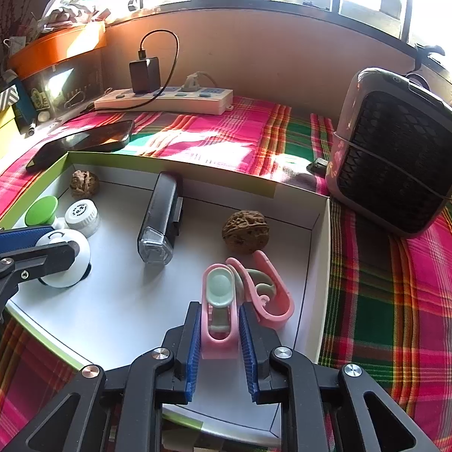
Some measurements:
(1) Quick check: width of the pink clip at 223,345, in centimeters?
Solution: 1.7cm.
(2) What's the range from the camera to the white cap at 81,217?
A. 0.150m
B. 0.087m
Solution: A
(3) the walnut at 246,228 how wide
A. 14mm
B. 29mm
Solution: B
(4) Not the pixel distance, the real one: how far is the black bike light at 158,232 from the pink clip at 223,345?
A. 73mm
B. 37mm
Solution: A
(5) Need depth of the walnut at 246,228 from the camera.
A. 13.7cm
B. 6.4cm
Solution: A
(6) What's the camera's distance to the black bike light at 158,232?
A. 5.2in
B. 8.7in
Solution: A
